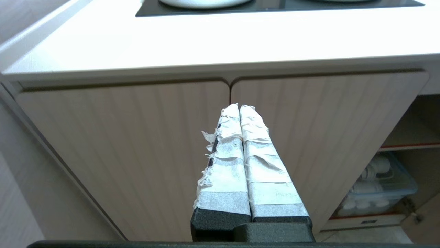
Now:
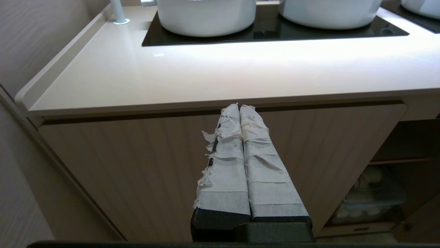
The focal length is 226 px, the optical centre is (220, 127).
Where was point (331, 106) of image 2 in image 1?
[344, 73]
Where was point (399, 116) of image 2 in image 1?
[418, 89]
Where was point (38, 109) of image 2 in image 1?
[14, 72]
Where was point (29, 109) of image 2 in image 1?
[3, 71]
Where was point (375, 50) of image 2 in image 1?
[389, 19]
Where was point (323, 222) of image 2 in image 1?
[328, 216]
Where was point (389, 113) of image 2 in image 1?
[408, 83]
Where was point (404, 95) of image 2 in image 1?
[425, 62]
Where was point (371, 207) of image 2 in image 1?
[380, 197]
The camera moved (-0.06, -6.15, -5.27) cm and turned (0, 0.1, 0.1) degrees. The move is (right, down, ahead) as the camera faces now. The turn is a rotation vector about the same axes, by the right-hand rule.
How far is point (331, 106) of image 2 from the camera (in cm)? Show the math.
In image 1: (344, 73)
Lens distortion: small
Corrected for the turn = (344, 73) rotated by (0, -0.1, -0.1) degrees = (343, 73)
Parallax in y = 73 − 106 = -33 px
Pixels from centre = 73 − 127 = -54 px
Depth = (focal length × move down − pixels from centre × move ahead) / parallax = (226 × (-6.15) − (-54) × (-5.27)) / (-33) = (-1389.9 − 284.58) / (-33) = -1674.48 / (-33) = 50.7 cm
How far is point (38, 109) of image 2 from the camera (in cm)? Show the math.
In image 1: (14, 72)
Lens distortion: small
Corrected for the turn = (14, 72) rotated by (0, -0.1, -0.1) degrees = (13, 72)
Parallax in y = 72 − 109 = -37 px
Pixels from centre = 72 − 127 = -55 px
Depth = (focal length × move down − pixels from centre × move ahead) / parallax = (226 × (-6.15) − (-55) × (-5.27)) / (-37) = (-1389.9 − 289.85) / (-37) = -1679.75 / (-37) = 45.4 cm
